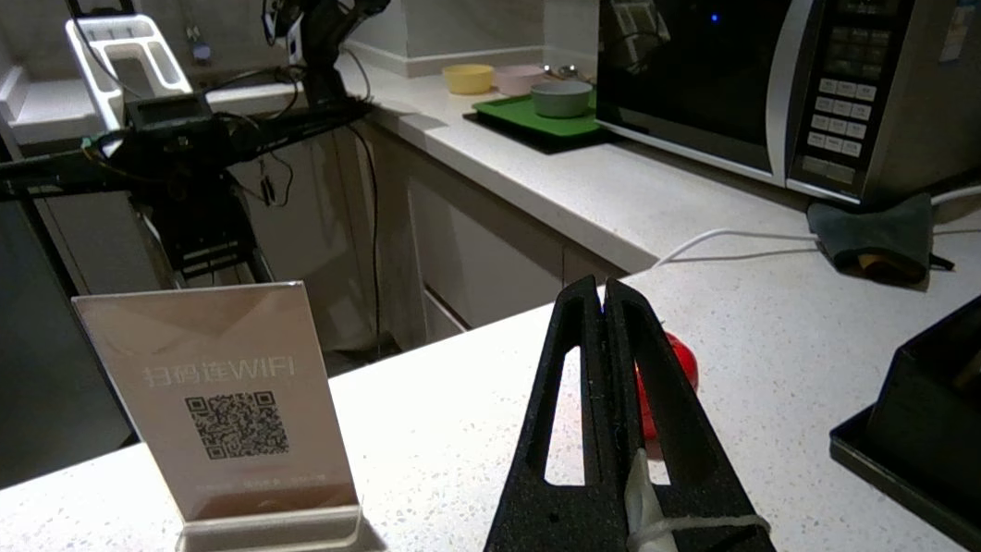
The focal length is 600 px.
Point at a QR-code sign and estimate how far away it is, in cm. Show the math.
Position in the image: (225, 416)
Edge pixels: (142, 442), (331, 394)
Span in pixels = sqrt((331 - 142)^2 + (442 - 394)^2) = 195 px
Real span ≈ 10.1 cm
Depth = focal length * real span / span in pixels = 600 * 10.1 / 195 = 31.1 cm
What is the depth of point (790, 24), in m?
0.633
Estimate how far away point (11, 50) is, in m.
1.454
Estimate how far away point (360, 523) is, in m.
0.343
